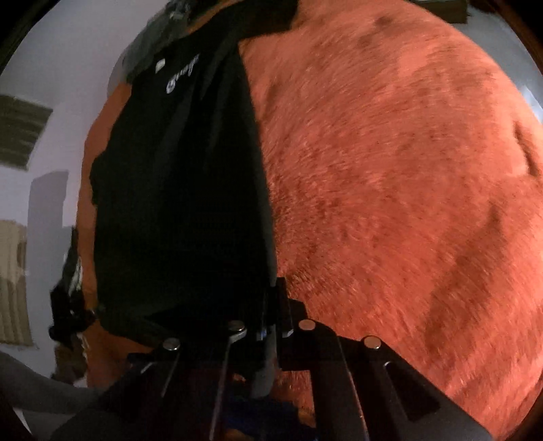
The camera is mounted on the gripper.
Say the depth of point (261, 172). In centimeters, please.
about 17.3 centimeters
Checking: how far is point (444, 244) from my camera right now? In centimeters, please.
about 10.9 centimeters
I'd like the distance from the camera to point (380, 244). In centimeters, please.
about 13.3 centimeters
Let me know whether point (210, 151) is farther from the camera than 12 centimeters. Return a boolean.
true
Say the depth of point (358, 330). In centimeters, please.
about 13.1 centimeters
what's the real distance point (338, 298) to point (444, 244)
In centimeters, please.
about 8.9 centimeters
